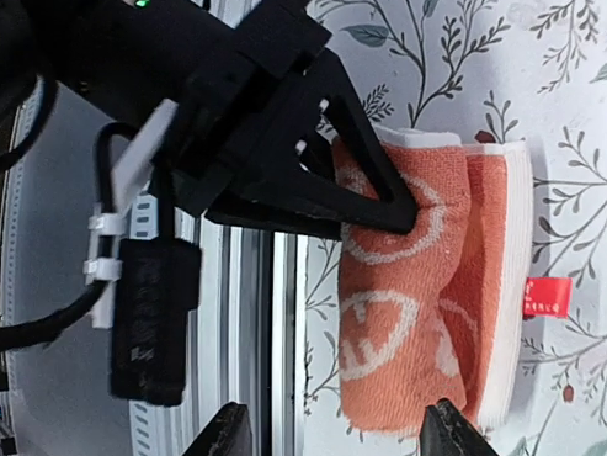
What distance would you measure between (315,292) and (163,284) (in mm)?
123

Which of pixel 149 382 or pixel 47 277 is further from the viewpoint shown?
pixel 47 277

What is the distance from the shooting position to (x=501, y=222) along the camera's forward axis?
16.2 cm

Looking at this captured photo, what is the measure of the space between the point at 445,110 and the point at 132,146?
5.92 inches

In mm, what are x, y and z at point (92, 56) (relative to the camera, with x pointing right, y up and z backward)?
(-75, 59, -127)

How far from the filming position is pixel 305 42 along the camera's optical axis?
13.2cm

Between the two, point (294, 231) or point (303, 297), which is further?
point (303, 297)

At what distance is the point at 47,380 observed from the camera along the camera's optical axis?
42.3 cm

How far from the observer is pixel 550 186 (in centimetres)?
16.5

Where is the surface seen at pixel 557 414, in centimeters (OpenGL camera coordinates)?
(11.2, -8.6, -15.3)

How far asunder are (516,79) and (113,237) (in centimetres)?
18.6

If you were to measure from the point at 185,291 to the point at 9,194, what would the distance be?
2.039ft

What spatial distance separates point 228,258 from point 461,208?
6.33 inches

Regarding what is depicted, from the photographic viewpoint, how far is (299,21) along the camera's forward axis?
5.02 inches

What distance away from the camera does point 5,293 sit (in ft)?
1.75

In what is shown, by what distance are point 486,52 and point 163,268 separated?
181 millimetres

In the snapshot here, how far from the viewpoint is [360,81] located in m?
0.23

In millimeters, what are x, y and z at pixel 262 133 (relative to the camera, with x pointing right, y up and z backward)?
(-13, 30, -131)

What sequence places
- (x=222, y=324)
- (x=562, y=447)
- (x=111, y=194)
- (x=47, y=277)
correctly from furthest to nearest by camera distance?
(x=47, y=277) > (x=222, y=324) > (x=562, y=447) > (x=111, y=194)

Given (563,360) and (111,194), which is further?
(563,360)

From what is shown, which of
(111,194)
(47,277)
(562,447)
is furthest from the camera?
(47,277)

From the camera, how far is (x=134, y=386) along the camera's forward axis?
0.11m

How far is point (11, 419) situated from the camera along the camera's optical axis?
0.52 m
